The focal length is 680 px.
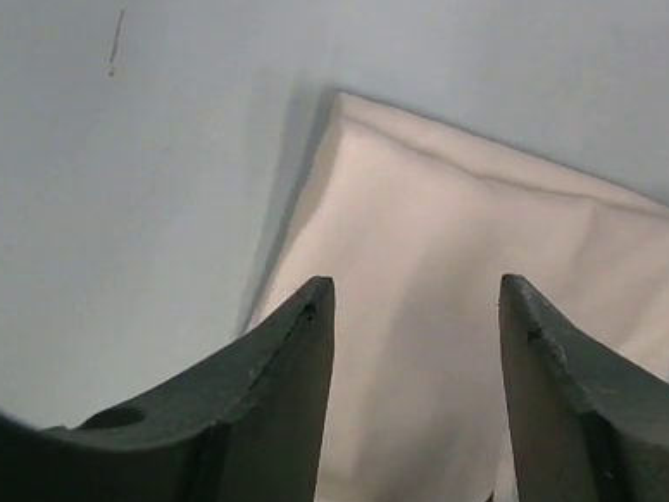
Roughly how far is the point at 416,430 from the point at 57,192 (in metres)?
0.198

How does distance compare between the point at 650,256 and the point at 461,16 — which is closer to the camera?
the point at 461,16

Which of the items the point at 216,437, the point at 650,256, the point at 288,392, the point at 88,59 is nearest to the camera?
the point at 216,437

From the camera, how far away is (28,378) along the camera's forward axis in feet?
0.937

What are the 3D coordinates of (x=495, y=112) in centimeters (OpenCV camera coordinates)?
(7.8, -6.6, 31.5)

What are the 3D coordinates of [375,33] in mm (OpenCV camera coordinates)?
(18, -95, 290)

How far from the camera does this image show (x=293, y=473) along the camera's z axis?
0.104 meters

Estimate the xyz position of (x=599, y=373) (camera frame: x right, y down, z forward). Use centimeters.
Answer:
(3.6, 1.7, 8.8)

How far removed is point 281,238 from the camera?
30.0 cm

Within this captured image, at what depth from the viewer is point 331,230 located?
0.303m

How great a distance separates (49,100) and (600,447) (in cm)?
24.9

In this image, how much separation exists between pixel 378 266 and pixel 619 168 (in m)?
0.144

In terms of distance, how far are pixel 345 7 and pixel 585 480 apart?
250 mm

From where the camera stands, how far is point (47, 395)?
0.949 feet

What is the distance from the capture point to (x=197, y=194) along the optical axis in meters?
0.286

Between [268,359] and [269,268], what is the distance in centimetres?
20.4

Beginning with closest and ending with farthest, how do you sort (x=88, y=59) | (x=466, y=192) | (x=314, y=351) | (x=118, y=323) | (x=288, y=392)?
1. (x=288, y=392)
2. (x=314, y=351)
3. (x=88, y=59)
4. (x=118, y=323)
5. (x=466, y=192)

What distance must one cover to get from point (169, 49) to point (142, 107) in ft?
0.083

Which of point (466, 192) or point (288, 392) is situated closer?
point (288, 392)

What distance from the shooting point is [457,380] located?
342 millimetres

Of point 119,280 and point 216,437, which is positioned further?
point 119,280

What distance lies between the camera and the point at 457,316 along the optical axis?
333 mm

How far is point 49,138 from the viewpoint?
0.266 m
